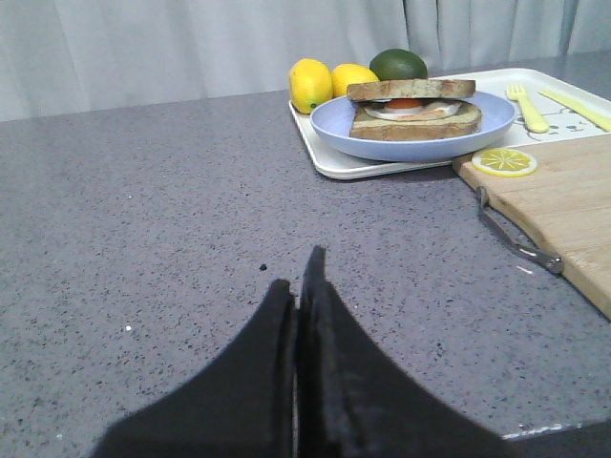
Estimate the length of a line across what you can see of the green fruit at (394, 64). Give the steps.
Physical span ≈ 7.6 cm
Edge pixels: (369, 64), (425, 64)
Span in pixels = 425 - 369 = 56 px
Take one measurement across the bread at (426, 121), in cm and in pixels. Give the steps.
Physical span ≈ 13.7 cm
Edge pixels: (352, 124), (481, 119)
Span in pixels = √((481 - 352)² + (124 - 119)²) = 129 px
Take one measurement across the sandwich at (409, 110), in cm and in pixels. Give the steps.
Physical span ≈ 14.1 cm
Edge pixels: (356, 110), (480, 110)
Span in pixels = 480 - 356 = 124 px
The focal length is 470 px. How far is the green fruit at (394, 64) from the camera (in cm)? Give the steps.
Depth = focal length × physical span / span in pixels = 470 × 7.6 / 56 = 63.8 cm
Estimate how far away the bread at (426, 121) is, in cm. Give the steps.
Depth = focal length × physical span / span in pixels = 470 × 13.7 / 129 = 49.9 cm
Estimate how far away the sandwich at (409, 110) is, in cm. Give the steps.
Depth = focal length × physical span / span in pixels = 470 × 14.1 / 124 = 53.4 cm
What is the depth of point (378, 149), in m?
0.450
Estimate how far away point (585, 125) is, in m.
0.547
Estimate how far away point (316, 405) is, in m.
0.082
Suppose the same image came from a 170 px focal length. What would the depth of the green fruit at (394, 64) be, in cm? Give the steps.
Depth = focal length × physical span / span in pixels = 170 × 7.6 / 56 = 23.1 cm
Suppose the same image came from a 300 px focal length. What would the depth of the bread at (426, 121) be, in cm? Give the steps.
Depth = focal length × physical span / span in pixels = 300 × 13.7 / 129 = 31.9 cm
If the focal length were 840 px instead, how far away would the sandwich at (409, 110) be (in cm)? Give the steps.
Depth = focal length × physical span / span in pixels = 840 × 14.1 / 124 = 95.5 cm
